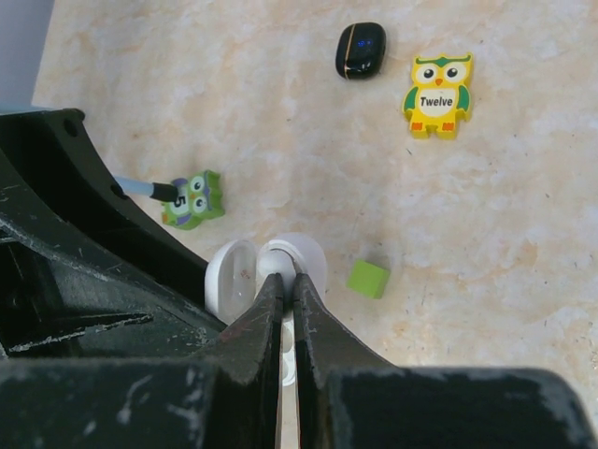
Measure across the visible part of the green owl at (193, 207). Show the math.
Physical size ≈ 5.0 cm
Endpoints: (185, 179), (198, 224)
Apparent size = sqrt((198 - 185)^2 + (224 - 179)^2) = 47 px
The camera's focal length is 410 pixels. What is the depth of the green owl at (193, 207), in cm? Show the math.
Distance = focal length * physical size / apparent size = 410 * 5.0 / 47 = 43.6 cm
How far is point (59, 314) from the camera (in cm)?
15.0
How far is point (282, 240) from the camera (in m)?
0.155
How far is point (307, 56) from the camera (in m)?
0.417
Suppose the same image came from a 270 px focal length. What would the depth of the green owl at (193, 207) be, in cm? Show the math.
Distance = focal length * physical size / apparent size = 270 * 5.0 / 47 = 28.7 cm
